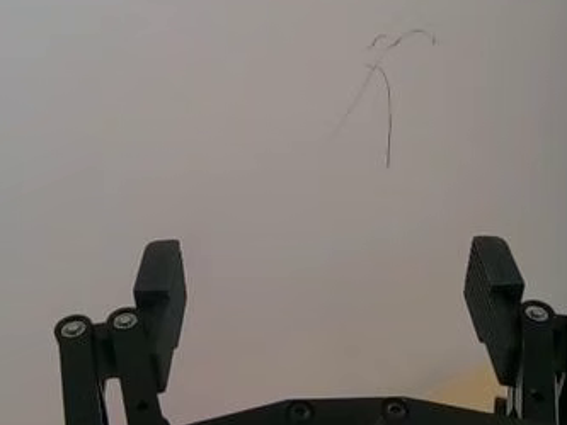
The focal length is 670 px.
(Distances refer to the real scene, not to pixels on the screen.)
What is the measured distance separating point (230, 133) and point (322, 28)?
14.5 cm

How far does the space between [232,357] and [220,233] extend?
11.4 cm

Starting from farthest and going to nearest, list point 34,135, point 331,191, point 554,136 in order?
point 554,136 → point 331,191 → point 34,135

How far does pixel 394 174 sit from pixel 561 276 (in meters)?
0.356

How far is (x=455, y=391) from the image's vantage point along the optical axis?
68.8cm

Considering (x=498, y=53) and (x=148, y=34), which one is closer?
(x=148, y=34)

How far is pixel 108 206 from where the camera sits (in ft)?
1.760

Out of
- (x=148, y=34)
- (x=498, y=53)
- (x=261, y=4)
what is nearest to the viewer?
(x=148, y=34)

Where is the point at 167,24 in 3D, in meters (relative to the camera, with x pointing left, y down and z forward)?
(0.094, -0.154, 0.553)

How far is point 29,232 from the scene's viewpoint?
0.504 metres

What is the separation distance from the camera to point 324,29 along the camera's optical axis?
646 mm

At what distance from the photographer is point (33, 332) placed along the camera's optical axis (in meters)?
0.511

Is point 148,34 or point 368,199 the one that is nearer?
point 148,34

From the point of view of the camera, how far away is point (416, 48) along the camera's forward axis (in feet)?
2.359

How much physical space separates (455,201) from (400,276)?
117 millimetres

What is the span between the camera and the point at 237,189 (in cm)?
60.4

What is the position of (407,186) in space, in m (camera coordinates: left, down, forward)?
(-0.135, -0.029, 0.725)

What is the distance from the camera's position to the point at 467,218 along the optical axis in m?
0.787

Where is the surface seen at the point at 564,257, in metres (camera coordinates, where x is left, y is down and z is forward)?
(-0.389, 0.062, 0.909)

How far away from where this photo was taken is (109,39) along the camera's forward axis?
1.727 ft

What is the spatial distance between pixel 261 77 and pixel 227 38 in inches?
1.85

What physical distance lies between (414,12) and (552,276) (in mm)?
419

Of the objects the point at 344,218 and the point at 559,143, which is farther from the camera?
the point at 559,143
